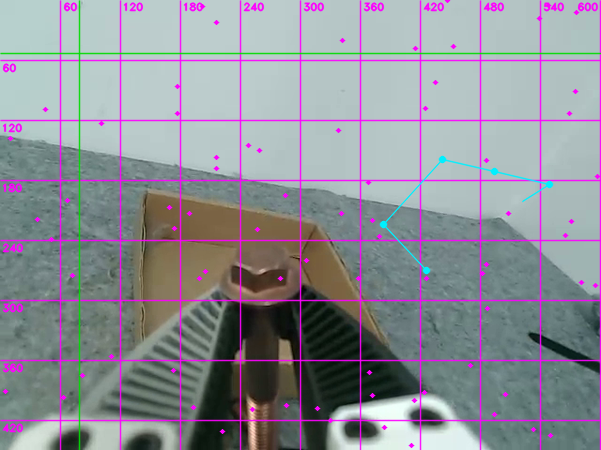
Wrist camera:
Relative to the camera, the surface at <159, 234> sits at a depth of 45 cm.
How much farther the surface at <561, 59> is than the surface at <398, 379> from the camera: 59 cm.
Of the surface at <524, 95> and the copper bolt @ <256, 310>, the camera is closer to the copper bolt @ <256, 310>.
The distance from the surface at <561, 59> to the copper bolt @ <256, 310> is 77 cm.
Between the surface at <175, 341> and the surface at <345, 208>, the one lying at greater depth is the surface at <345, 208>.
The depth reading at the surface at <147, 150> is 59 cm.
